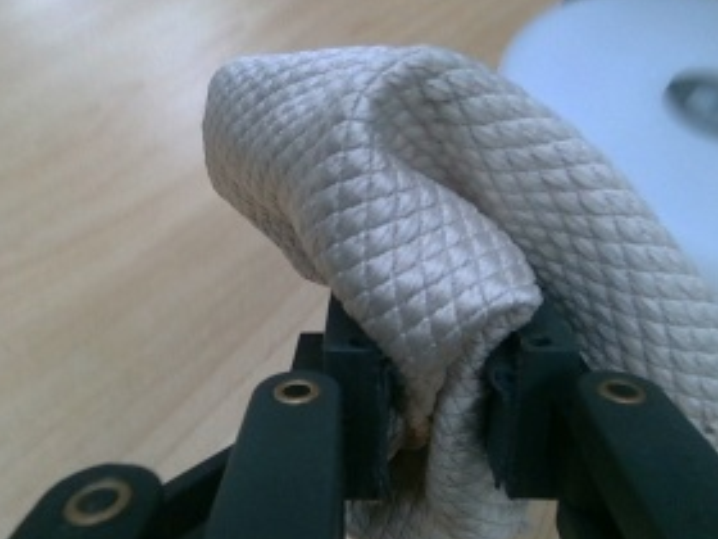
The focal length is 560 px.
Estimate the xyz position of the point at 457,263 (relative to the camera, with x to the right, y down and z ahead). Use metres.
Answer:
(0.012, -0.001, 0.068)

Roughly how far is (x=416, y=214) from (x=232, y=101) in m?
0.036

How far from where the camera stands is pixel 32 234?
232mm

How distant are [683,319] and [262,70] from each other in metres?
0.069

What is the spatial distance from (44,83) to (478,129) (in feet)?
0.959

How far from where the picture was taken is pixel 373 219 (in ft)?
0.223

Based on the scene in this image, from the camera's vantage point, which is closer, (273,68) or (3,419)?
(273,68)

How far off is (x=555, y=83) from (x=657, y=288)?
48 millimetres

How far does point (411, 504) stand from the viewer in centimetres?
8.8

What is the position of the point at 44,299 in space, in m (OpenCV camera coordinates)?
(-0.120, 0.011, 0.214)

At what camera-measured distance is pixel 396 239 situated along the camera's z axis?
6.8 centimetres

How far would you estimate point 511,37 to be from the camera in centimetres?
32.2

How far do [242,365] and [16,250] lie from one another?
0.110 meters

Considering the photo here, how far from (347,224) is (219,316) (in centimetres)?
15.3

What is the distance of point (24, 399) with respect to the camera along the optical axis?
191mm

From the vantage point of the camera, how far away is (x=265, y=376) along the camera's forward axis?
0.648 feet

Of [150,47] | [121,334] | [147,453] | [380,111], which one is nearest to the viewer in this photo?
[380,111]

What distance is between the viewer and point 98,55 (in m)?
0.305

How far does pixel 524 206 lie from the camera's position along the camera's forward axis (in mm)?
74

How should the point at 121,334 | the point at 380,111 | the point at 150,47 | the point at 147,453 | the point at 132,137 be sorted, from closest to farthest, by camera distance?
the point at 380,111 < the point at 147,453 < the point at 121,334 < the point at 132,137 < the point at 150,47

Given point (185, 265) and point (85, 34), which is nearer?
point (185, 265)

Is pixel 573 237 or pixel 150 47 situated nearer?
pixel 573 237

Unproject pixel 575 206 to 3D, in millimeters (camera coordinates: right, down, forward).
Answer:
(29, -9, 75)
